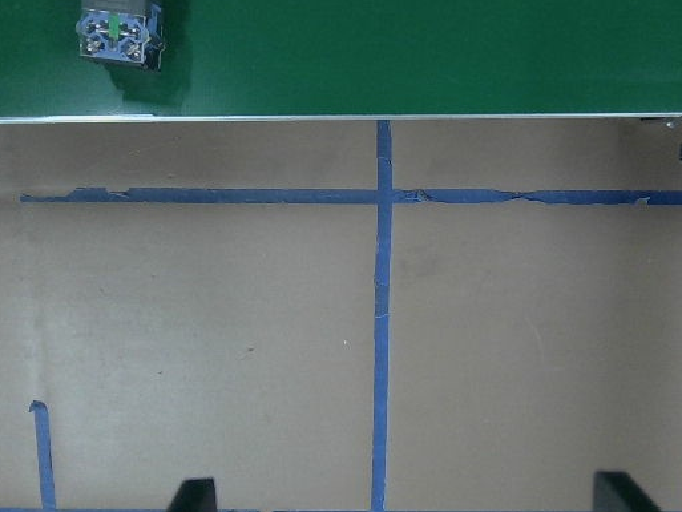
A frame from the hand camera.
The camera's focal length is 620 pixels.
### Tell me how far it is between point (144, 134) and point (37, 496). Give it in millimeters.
279 mm.

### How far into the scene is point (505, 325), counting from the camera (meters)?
0.436 m.

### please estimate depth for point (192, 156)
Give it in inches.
16.6 in.

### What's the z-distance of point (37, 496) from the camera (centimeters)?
46.0 cm.

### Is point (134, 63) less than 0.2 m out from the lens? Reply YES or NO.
NO.

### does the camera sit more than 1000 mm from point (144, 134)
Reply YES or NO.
NO.

